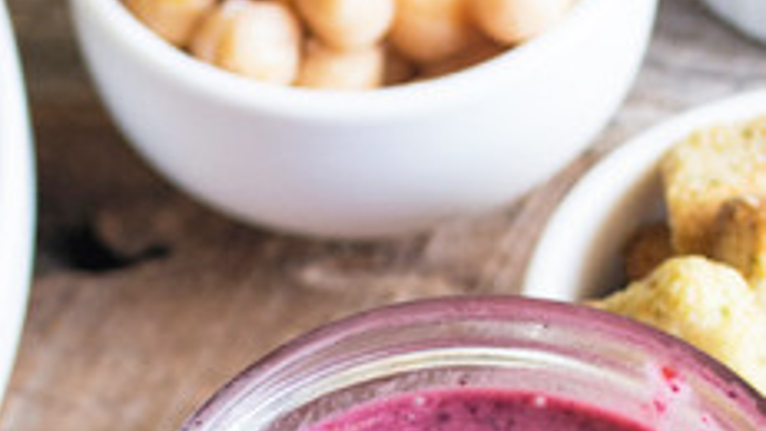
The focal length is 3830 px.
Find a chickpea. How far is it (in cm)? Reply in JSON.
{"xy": [250, 38], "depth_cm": 44.0}
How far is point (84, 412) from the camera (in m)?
0.453
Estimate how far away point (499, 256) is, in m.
0.461
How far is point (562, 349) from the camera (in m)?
0.357
